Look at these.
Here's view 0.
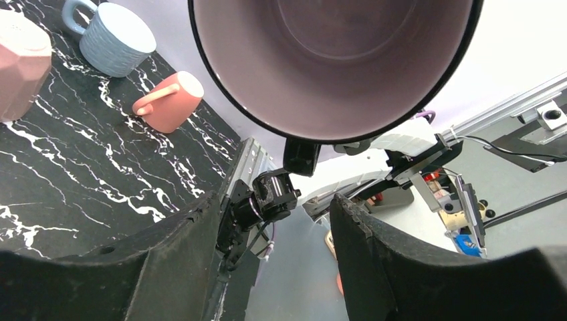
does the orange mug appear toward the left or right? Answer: left
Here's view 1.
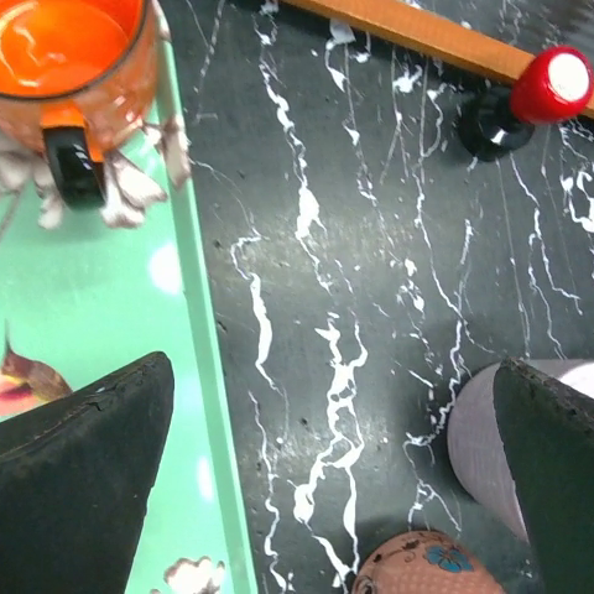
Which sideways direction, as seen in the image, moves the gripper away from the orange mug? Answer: right
